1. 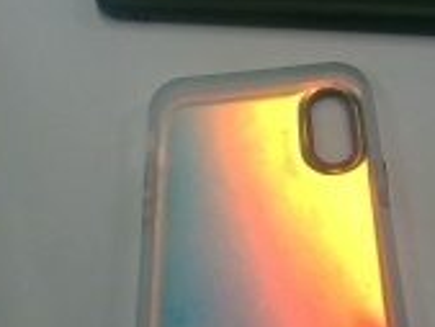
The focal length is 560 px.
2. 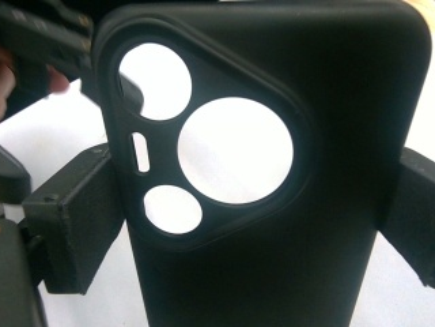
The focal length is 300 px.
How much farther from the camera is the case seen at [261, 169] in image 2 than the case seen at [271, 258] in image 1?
9.6 cm
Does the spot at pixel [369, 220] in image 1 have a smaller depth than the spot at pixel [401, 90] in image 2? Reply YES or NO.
NO
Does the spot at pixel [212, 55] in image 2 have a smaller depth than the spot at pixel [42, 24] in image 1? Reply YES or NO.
YES
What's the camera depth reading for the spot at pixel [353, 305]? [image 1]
16.8 cm
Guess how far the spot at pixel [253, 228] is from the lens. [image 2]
8.7 cm
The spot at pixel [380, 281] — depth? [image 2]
19.5 cm
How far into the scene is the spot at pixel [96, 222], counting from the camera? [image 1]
18.9 cm
